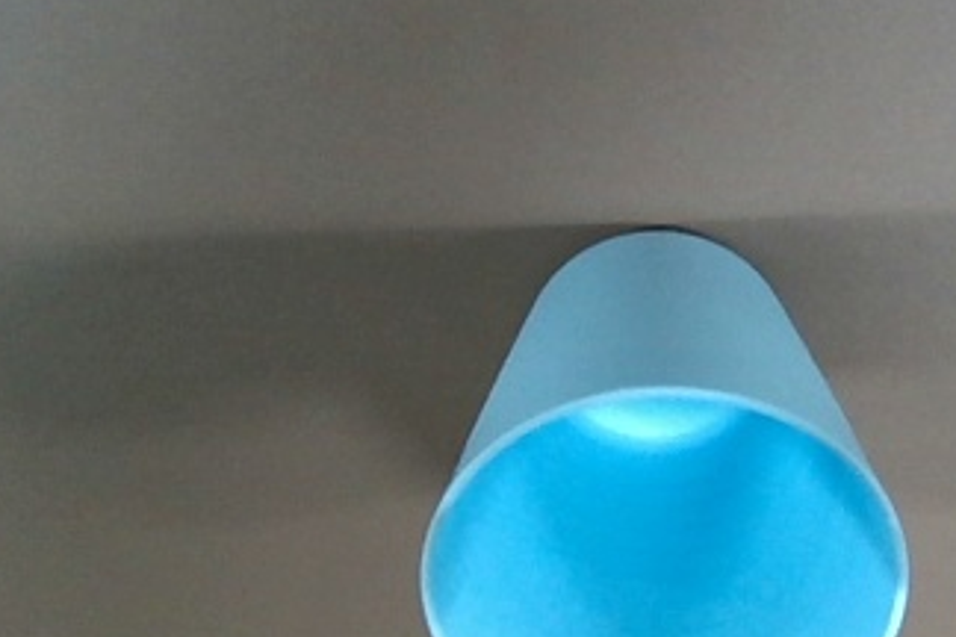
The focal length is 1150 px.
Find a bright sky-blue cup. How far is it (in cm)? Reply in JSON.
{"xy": [668, 555], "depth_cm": 23.8}
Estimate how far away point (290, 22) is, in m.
0.23
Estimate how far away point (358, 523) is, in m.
0.28
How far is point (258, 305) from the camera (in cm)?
25.8
